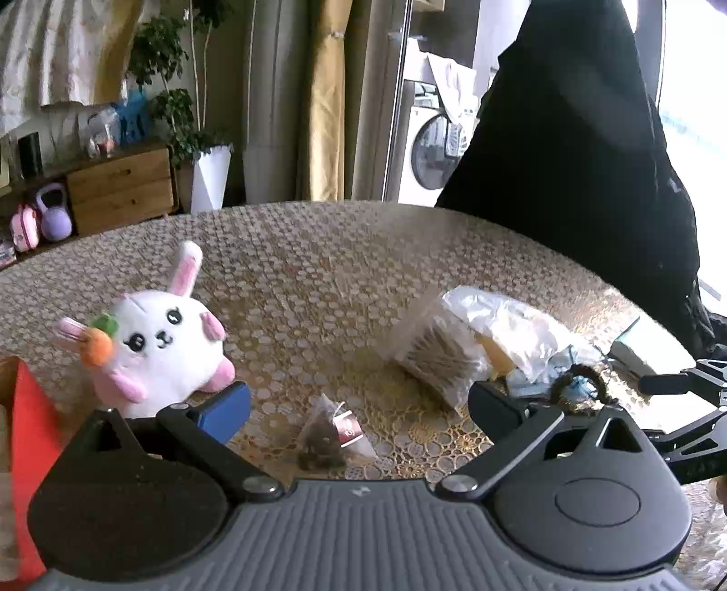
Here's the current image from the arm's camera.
From the viewpoint of this photo, point (226, 252) is 42.2 cm away.
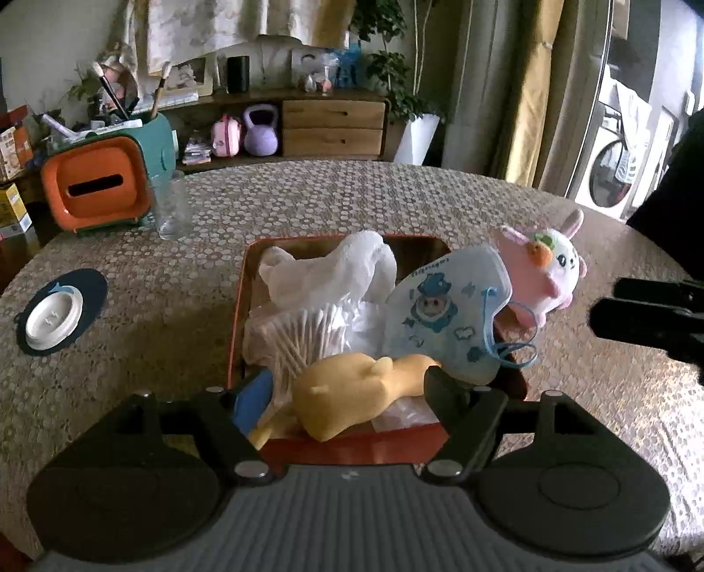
From the viewpoint of this photo, point (551, 62) is 108.1 cm away.
